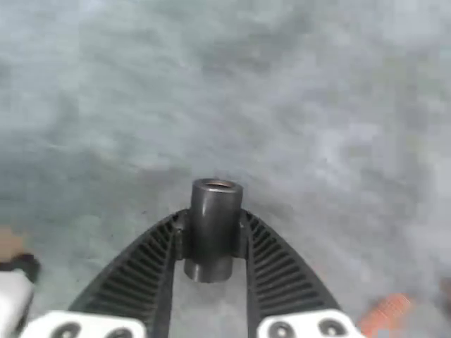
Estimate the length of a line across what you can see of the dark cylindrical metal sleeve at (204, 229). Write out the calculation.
Real size ≈ 1.7 cm
Edges: (188, 228), (234, 233)
Size in pixels = √((234 - 188)² + (233 - 228)²) = 46 px
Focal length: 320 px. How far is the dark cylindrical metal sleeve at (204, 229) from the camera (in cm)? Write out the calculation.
Depth = focal length · real size / size in pixels = 320 · 1.7 / 46 = 11.8 cm
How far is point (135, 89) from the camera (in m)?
0.12
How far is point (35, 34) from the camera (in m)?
0.12
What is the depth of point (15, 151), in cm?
12.8
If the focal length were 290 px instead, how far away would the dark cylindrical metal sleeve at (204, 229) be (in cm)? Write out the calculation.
Depth = focal length · real size / size in pixels = 290 · 1.7 / 46 = 10.7 cm
